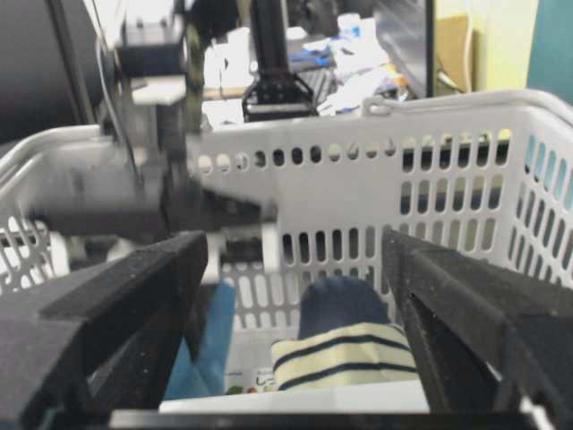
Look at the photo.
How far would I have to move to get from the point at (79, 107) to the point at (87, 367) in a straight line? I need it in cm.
It comes to 83.2 cm.

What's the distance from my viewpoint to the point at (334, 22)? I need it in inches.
I'd say 57.0 in.

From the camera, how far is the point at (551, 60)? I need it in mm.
764 mm.

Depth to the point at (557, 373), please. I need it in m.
Maybe 0.079 m.

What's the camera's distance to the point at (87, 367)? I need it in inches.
It's 3.9 in away.

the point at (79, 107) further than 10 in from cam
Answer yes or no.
Yes.

